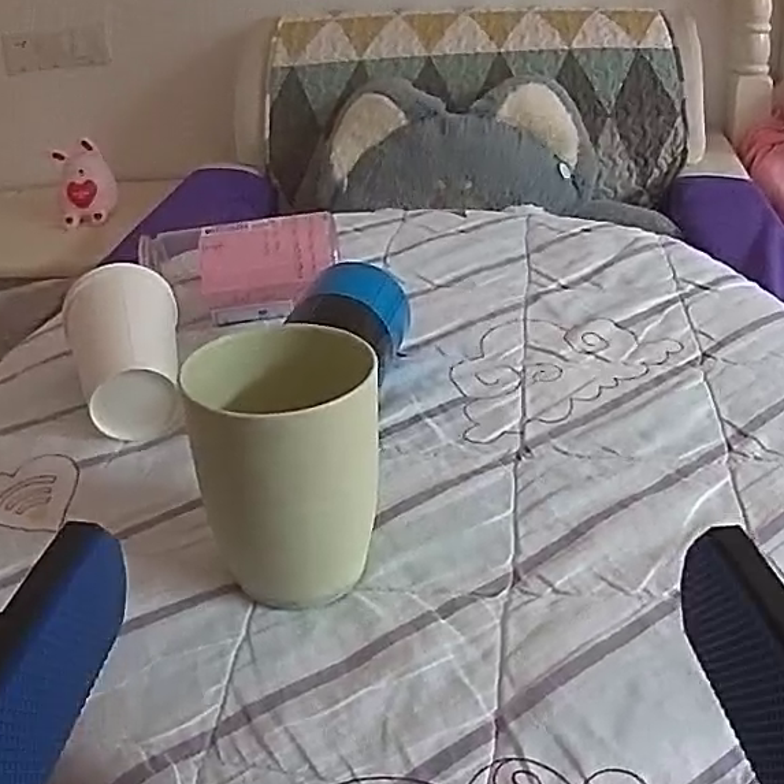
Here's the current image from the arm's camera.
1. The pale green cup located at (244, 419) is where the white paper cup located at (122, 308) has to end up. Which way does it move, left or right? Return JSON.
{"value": "right"}
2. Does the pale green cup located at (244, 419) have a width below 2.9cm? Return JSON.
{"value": false}
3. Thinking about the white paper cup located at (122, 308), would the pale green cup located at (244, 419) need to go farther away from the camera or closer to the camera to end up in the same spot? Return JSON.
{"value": "farther"}
